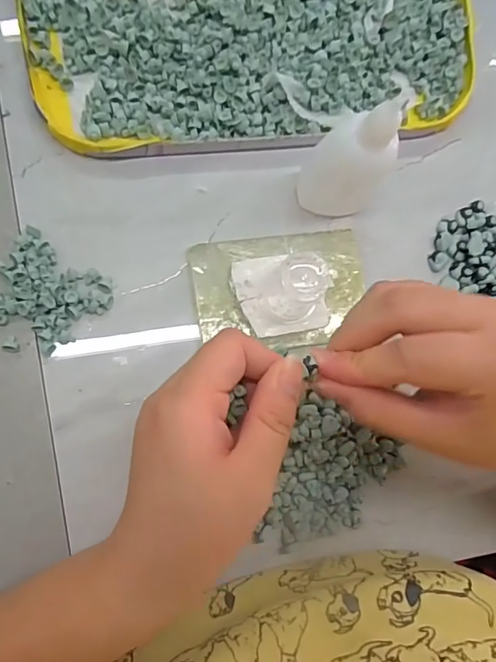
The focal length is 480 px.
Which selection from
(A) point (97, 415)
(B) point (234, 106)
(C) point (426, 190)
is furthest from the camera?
(C) point (426, 190)

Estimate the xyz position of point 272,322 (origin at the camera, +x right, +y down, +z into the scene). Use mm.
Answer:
(13, -1, 295)

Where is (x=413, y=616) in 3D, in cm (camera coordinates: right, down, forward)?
(8.0, 14.2, 22.3)

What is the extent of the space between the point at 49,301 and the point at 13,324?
26mm

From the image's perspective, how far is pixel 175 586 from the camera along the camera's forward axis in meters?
0.171

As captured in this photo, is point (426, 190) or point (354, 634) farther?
point (426, 190)

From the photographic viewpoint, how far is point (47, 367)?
0.272m

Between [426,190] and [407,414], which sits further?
[426,190]

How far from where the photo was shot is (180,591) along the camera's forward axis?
17.1 centimetres

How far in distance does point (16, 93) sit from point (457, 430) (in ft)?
0.991

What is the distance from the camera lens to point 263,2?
0.323 m

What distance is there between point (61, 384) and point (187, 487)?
0.135m

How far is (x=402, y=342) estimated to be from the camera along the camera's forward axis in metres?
0.193

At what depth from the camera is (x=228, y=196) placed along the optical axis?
0.309 meters

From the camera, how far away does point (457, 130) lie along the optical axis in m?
0.347

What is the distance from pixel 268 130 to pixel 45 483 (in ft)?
0.815

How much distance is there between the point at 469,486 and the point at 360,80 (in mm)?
265

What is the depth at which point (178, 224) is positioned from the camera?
30.3 centimetres

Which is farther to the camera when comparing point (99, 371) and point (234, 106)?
point (234, 106)

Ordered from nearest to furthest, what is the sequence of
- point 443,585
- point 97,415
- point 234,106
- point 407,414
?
point 407,414
point 443,585
point 97,415
point 234,106

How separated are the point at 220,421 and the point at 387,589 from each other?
135 mm

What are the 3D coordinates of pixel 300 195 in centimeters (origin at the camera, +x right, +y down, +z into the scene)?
(3.0, -7.8, 31.5)

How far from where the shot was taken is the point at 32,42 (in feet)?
0.974
